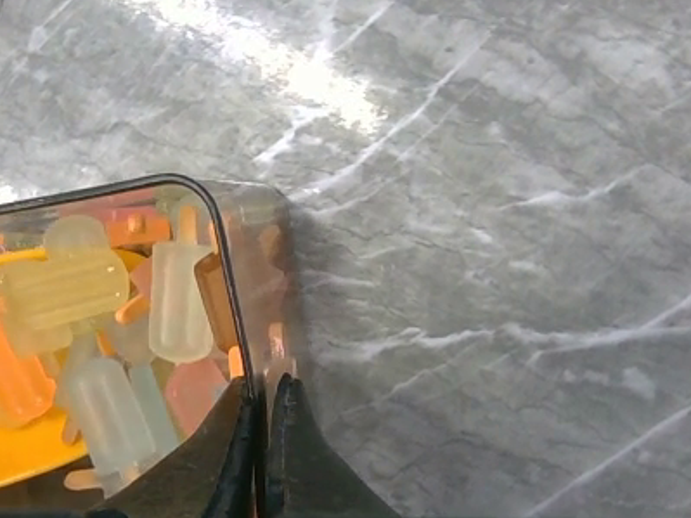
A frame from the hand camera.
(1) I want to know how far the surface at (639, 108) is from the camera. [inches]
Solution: 6.5 inches.
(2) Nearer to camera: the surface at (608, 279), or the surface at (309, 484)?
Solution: The surface at (309, 484).
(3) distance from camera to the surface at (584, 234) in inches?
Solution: 6.7 inches.
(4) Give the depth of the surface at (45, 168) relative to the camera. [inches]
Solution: 7.5 inches.
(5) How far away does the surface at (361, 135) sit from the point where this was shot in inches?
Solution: 6.9 inches.
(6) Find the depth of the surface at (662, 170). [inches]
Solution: 6.5 inches.
